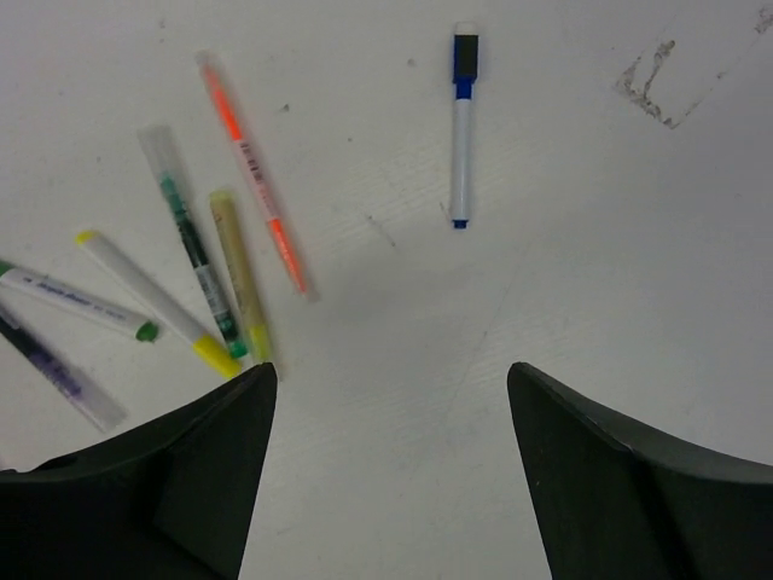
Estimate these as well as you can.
forward gripper travel left to the yellow cap at x=208, y=347: 3 inches
closer to TCP (the yellow highlighter at x=221, y=199/the green pen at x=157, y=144): The yellow highlighter
sideways alignment to the yellow cap at x=208, y=347: Left: 4 inches
